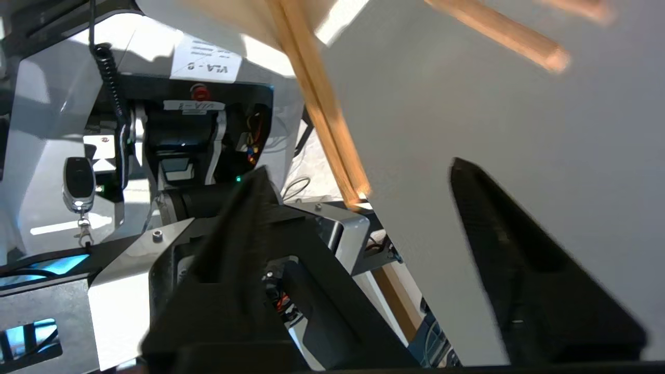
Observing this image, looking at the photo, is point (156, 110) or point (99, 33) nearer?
point (99, 33)

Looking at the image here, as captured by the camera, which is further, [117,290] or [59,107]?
[59,107]

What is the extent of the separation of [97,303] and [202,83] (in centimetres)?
35.1

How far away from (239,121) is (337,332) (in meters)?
0.518

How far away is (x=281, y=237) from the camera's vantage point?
434 mm

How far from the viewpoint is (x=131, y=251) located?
0.354 m

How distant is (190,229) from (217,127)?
13.55 inches

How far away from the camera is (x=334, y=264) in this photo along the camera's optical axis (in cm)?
41.5

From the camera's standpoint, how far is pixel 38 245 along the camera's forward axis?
0.656 m

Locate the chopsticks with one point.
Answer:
(327,119)

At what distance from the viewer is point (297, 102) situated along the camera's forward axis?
2.234ft

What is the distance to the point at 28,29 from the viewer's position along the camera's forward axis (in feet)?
1.397

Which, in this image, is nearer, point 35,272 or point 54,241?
point 35,272

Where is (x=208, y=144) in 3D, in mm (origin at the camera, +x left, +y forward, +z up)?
(260, 712, 100)

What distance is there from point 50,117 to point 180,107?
174 mm

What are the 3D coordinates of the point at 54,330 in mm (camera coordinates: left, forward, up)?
(275, 334, -138)

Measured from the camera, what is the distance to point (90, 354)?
1.177 ft

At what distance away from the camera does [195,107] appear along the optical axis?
57.2 cm
